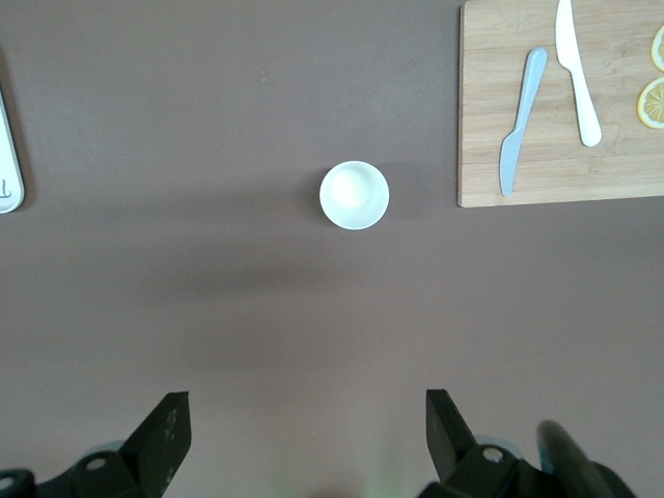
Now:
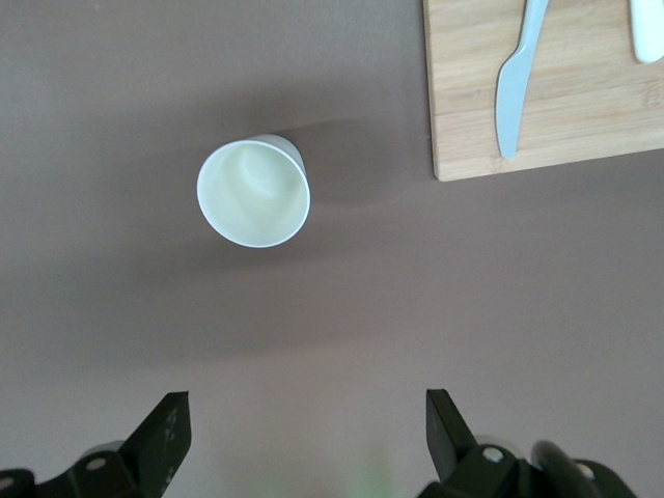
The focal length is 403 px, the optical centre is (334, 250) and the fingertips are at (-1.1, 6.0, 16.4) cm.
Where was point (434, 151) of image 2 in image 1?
[459, 188]
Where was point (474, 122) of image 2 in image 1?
[486, 171]
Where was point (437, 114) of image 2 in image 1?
[463, 163]
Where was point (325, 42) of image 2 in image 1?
[397, 114]
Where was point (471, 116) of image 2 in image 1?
[484, 167]
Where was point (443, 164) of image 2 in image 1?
[465, 195]
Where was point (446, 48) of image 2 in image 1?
[471, 125]
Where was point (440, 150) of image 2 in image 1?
[463, 187]
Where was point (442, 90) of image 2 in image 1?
[467, 149]
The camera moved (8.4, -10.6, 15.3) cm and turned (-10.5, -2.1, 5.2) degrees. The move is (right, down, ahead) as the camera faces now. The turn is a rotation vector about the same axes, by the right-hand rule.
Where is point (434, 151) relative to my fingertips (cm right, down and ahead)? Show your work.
Same point in image 1: (459, 188)
Lens distortion: small
With the camera's turn undone = (459, 188) rotated by (10.5, 2.1, -5.2) degrees = (472, 95)
Parallax in y = 95 - 151 = -56 px
Pixels from centre = 95 - 250 = -155 px
Depth = (focal length * move down - pixels from centre * move ahead) / parallax = (403 * (-10.6) - (-155) * 15.3) / (-56) = (-4271.8 - (-2371.5)) / (-56) = -1900.3 / (-56) = 33.9 cm
Right of the camera = (x - centre x) * depth / focal length = (434 - 334) * 33.9 / 403 = 8.4 cm
Down from the camera = (y - centre y) * depth / focal length = (151 - 250) * 33.9 / 403 = -8.3 cm
Offset = (right, down, depth) - fingertips = (8.4, -8.3, 33.9) - (-1.1, 6.0, 16.4) = (9.5, -14.3, 17.5) cm
Would the fingertips close on that exact spot? no
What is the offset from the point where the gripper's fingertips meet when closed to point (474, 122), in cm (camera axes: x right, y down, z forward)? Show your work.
Same point in image 1: (486, 171)
Lens distortion: small
With the camera's turn undone = (486, 171) rotated by (10.5, 2.1, -5.2) degrees = (501, 73)
Parallax in y = 73 - 122 = -49 px
Pixels from centre = 73 - 250 = -177 px
Depth = (focal length * move down - pixels from centre * move ahead) / parallax = (403 * (-10.6) - (-177) * 15.3) / (-49) = (-4271.8 - (-2708.1)) / (-49) = -1563.7 / (-49) = 31.9 cm
Right of the camera: about 11.2 cm
Down from the camera: about -10.2 cm
Offset = (right, down, depth) - fingertips = (11.2, -10.2, 31.9) - (-1.1, 6.0, 16.4) = (12.3, -16.2, 15.5) cm
Would the fingertips close on that exact spot? no
